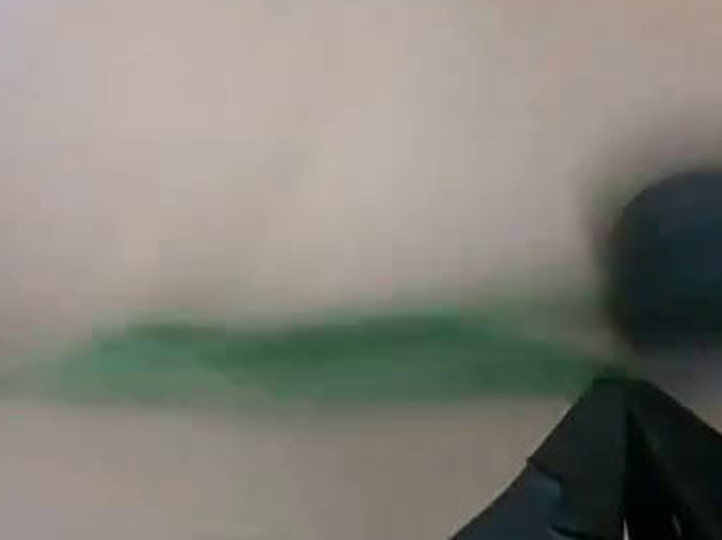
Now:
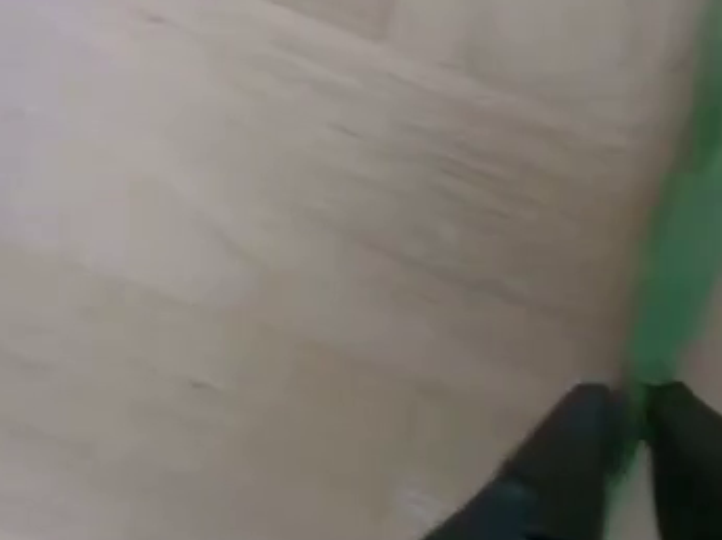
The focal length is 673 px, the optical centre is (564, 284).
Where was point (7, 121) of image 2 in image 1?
out of view
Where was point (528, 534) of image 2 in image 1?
on the gripper
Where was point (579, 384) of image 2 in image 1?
moved
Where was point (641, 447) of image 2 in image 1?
on the gripper
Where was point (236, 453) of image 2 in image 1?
out of view
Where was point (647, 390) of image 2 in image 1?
on the gripper
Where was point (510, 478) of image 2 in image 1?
on the gripper
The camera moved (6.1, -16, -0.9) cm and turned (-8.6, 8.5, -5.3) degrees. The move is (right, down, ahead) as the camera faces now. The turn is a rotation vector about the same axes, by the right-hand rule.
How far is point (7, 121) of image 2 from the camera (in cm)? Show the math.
In image 1: out of view, so can't triangulate
Depth by eye ≈ 8.0 cm
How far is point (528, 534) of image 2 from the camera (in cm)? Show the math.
In image 1: it moves with the camera, so can't triangulate
Depth by eye ≈ 5.8 cm
